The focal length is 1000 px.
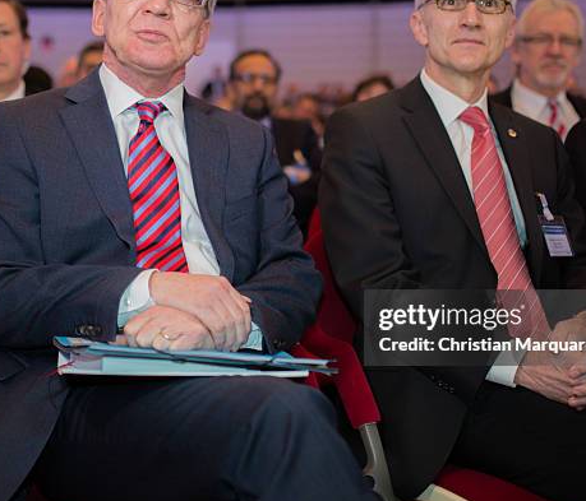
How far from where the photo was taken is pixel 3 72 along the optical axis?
3672 millimetres

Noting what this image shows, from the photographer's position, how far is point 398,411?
86.1 inches

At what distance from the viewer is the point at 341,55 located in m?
15.1

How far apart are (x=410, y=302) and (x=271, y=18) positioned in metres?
13.6

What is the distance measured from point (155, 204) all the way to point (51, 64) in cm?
1372

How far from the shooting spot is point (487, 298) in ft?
7.65

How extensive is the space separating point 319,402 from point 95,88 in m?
0.92

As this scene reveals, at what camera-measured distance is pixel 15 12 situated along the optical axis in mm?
3872

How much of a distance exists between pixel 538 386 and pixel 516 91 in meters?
2.62

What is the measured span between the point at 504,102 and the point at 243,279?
2.74 metres

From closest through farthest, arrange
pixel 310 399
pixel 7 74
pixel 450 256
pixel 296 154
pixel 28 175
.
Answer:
pixel 310 399, pixel 28 175, pixel 450 256, pixel 7 74, pixel 296 154

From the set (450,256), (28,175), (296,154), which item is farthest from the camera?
(296,154)

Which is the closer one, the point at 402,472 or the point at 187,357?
the point at 187,357

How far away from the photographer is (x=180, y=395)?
166 cm

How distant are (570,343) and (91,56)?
324 cm

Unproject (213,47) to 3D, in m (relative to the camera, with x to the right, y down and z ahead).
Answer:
(-1.04, -2.67, 13.07)

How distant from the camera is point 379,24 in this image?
590 inches

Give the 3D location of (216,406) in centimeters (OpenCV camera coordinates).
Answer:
(-12, 25, 160)

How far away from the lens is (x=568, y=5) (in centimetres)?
467

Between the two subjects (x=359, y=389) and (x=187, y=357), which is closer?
(x=187, y=357)

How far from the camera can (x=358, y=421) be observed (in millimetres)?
2070

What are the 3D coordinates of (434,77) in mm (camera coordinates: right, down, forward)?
(375, -460, 2630)
